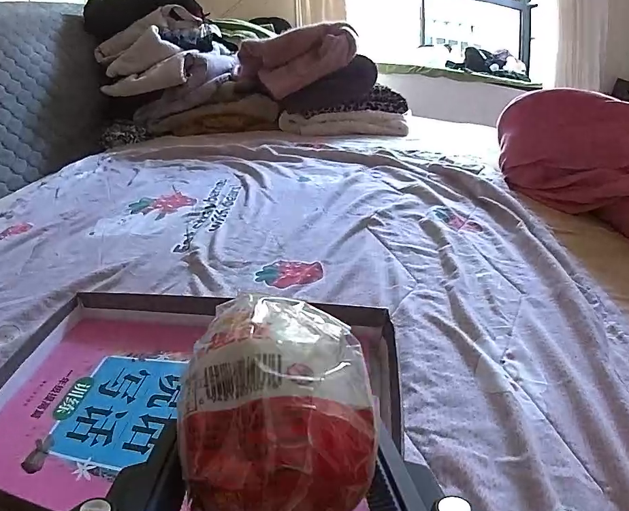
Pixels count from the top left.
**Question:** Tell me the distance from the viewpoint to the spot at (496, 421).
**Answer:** 26.2 centimeters

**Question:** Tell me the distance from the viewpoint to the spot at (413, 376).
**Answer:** 31.1 centimeters

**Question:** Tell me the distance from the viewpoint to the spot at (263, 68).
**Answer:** 118.7 centimeters

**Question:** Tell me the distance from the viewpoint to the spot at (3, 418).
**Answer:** 24.3 centimeters

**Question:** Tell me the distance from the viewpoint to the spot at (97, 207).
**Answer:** 64.3 centimeters

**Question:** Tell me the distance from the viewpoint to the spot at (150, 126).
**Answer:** 126.4 centimeters

